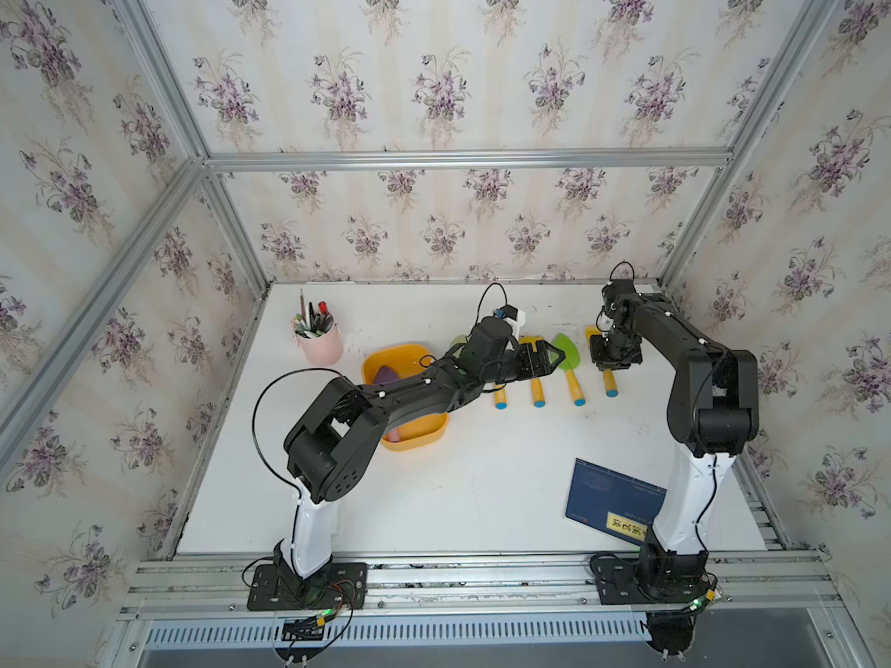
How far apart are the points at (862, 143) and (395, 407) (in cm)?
88.9
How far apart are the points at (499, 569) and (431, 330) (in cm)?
57.6
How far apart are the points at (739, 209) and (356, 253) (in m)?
0.963
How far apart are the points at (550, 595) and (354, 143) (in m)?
0.991
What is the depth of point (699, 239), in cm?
112.3
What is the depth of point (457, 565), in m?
0.783
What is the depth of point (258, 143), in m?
0.944
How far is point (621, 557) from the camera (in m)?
0.749
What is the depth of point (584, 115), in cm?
92.3
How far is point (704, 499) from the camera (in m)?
0.603
